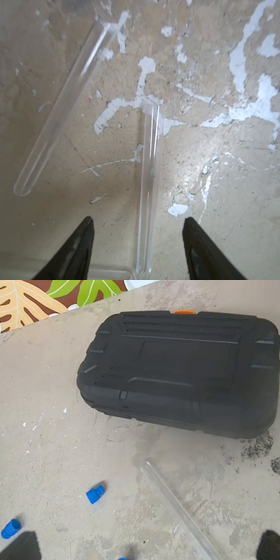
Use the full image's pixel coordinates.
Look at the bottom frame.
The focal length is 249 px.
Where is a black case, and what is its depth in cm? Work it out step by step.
Location: (180, 375)
Endpoints: (84, 359), (279, 381)
Size in pixels = sqrt((279 - 84)^2 + (381 - 359)^2) = 196 px
Physical size ≈ 24.0 cm
Depth = focal length * physical size / size in pixels = 249 * 24.0 / 196 = 30.5 cm
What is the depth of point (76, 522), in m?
0.309
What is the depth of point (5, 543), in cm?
31.8
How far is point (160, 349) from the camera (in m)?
0.314
